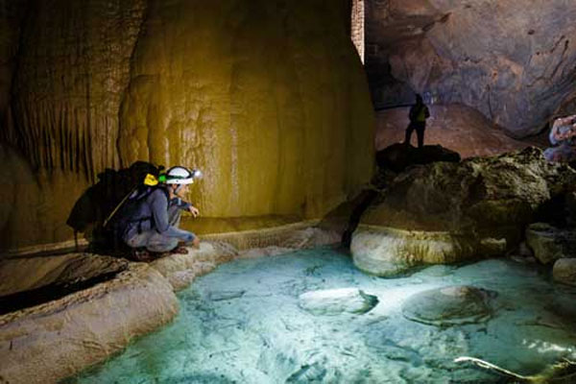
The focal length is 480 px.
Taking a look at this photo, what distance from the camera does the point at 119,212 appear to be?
20.2ft

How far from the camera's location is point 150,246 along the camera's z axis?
5.71 m

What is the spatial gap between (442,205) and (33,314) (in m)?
5.15

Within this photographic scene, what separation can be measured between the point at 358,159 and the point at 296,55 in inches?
88.5

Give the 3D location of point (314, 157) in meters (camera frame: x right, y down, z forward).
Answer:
(0.44, -0.56, 7.98)

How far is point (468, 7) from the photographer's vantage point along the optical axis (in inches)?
538

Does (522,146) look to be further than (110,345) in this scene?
Yes

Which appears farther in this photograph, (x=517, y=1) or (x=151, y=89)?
(x=517, y=1)

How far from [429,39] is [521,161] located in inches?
407

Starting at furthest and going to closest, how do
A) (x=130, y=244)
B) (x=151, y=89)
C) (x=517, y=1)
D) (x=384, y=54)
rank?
(x=384, y=54) → (x=517, y=1) → (x=151, y=89) → (x=130, y=244)

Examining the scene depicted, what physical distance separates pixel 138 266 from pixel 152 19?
412 centimetres

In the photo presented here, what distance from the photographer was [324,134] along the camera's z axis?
8.09 metres

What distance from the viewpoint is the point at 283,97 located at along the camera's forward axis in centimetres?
761

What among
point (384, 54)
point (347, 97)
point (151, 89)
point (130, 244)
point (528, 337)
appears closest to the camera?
point (528, 337)

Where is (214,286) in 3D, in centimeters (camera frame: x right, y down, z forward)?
(-86, 111, 564)

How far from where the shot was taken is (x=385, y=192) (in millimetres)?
7395

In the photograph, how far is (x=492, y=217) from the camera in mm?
6633

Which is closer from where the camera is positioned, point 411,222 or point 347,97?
point 411,222

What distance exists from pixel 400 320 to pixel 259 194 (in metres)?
3.54

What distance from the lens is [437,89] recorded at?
17625 mm

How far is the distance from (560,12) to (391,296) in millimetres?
10679

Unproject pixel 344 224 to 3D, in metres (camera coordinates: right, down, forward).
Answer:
(0.94, 0.54, 8.05)

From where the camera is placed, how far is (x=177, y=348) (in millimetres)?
4109
